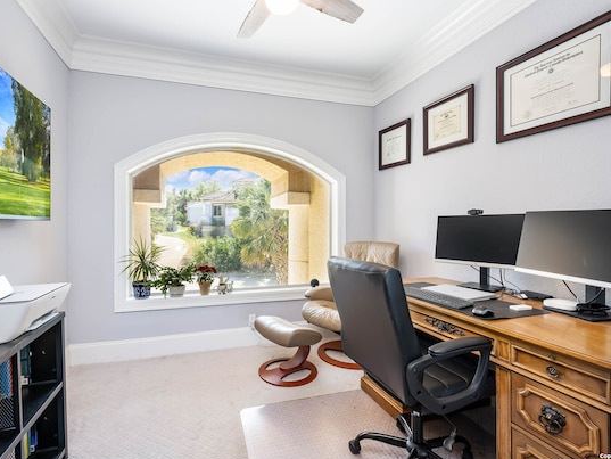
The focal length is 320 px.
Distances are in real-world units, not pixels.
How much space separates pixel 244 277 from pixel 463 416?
2.23 meters

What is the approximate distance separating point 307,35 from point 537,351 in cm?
262

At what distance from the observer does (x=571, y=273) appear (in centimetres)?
161

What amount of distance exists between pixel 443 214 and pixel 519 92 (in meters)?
1.01

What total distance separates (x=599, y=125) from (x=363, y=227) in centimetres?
214

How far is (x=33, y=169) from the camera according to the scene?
69.1 inches

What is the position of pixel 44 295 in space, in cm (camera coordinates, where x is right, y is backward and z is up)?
(-109, -124, -27)

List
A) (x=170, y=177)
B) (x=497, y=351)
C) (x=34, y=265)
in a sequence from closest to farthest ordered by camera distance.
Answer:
(x=497, y=351), (x=34, y=265), (x=170, y=177)

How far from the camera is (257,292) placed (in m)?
3.27

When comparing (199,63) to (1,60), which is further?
(199,63)

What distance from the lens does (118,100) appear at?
2694 mm

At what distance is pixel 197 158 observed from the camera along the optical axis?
3212 mm

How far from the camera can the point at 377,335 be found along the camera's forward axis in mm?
1454

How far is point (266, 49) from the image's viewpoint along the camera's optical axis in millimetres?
2784

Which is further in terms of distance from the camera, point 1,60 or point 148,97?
point 148,97

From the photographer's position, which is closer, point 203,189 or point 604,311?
point 604,311

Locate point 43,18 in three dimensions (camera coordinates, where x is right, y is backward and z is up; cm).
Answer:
(-181, -203, 145)

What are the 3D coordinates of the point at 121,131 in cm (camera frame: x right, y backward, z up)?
(-167, -271, 88)

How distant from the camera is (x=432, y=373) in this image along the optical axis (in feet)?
5.31

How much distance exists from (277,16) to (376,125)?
1691 millimetres

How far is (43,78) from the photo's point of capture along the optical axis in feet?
6.82

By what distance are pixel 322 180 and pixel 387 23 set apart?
1645mm

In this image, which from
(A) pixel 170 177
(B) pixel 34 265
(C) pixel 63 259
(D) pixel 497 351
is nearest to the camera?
(D) pixel 497 351
